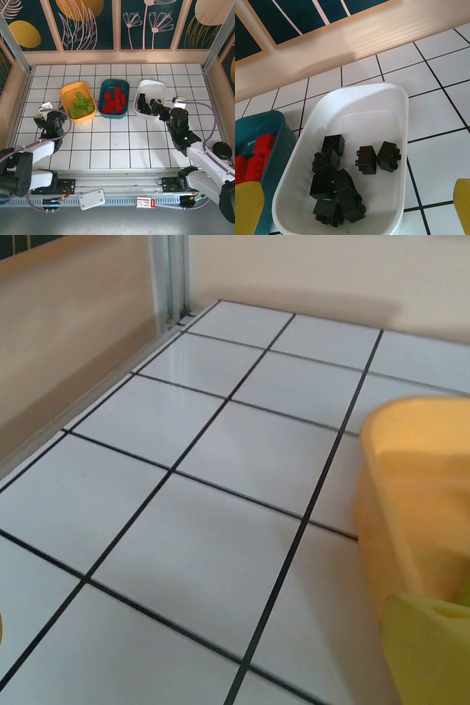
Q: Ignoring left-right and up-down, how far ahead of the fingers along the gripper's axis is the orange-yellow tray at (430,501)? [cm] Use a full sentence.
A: The orange-yellow tray at (430,501) lies ahead of the gripper tips, along the gripper axis, by 14.7 centimeters.
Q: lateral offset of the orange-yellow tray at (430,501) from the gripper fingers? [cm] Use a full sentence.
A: The lateral offset of the orange-yellow tray at (430,501) from the gripper fingertips is 15.8 centimeters right.
